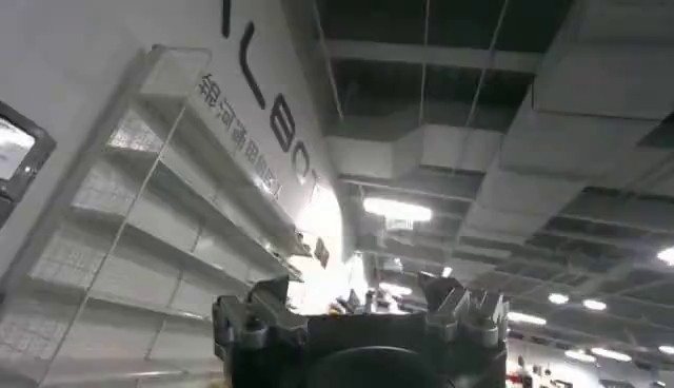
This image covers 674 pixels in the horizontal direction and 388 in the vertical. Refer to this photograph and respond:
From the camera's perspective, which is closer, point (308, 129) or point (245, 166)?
point (245, 166)

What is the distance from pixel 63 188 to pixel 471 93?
495.8 centimetres

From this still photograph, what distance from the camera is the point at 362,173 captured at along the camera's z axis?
6.474 metres

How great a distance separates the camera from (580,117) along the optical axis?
3.771 meters

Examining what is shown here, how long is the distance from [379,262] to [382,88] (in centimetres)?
530.9

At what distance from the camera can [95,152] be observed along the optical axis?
64.02 inches

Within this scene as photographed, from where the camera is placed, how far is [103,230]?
5.323ft

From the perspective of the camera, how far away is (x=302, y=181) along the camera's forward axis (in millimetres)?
4837

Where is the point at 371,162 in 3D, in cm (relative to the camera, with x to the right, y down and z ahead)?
(52.0, -65.6, 604.3)

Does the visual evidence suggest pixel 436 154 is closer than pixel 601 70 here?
No

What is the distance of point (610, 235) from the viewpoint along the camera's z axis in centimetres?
637.8

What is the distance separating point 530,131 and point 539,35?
1104 mm

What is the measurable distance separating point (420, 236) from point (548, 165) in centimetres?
477.6

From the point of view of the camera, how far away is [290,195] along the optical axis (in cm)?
443.8

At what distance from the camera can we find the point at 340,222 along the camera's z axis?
767.1 centimetres

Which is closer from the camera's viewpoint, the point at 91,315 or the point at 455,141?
the point at 91,315

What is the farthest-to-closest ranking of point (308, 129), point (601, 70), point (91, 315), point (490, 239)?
point (490, 239) → point (308, 129) → point (601, 70) → point (91, 315)

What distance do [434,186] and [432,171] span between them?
310 millimetres

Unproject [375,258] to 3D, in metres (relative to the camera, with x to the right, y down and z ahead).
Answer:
(0.951, 1.598, 9.684)

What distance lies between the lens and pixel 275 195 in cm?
396.7

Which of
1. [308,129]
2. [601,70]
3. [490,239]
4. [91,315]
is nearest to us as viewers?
[91,315]

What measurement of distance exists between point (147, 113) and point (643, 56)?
12.664ft

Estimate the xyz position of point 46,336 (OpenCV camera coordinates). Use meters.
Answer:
(-1.246, 0.574, 1.461)
